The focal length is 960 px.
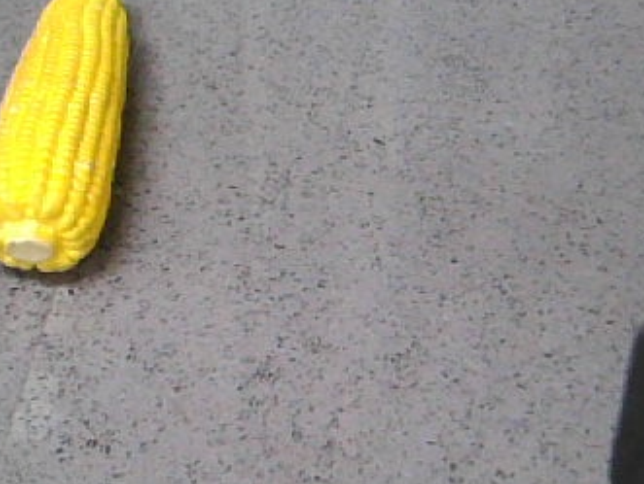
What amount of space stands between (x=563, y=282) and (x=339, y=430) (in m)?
0.112

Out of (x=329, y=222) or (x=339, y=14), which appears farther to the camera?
(x=339, y=14)

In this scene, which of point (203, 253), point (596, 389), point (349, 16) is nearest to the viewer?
point (596, 389)

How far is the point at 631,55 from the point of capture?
0.485 metres

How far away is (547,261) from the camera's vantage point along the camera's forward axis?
392mm

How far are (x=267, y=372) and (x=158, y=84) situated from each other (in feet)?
0.563

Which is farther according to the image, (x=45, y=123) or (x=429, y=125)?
(x=429, y=125)

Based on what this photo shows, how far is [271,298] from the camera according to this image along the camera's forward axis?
0.372 meters

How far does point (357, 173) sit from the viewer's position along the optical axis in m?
0.420

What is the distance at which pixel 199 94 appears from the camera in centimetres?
45.0

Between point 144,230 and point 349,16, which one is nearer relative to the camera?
point 144,230

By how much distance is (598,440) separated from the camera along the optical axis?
0.340 meters

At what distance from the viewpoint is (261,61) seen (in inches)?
18.49

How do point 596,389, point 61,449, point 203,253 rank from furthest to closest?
point 203,253, point 596,389, point 61,449

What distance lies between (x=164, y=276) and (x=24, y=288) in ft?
0.177

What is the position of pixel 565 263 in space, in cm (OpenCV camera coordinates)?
(9.7, 0.8, 39.2)

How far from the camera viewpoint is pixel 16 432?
0.328 m

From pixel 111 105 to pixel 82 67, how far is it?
0.067 ft

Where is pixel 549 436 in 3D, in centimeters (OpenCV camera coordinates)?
(7.8, 6.6, 34.0)

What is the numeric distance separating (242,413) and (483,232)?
13.0 cm

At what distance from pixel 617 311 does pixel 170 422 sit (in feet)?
0.572

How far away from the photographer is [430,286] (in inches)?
14.99

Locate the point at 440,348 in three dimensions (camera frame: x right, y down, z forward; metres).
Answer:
(0.044, 0.039, 0.361)
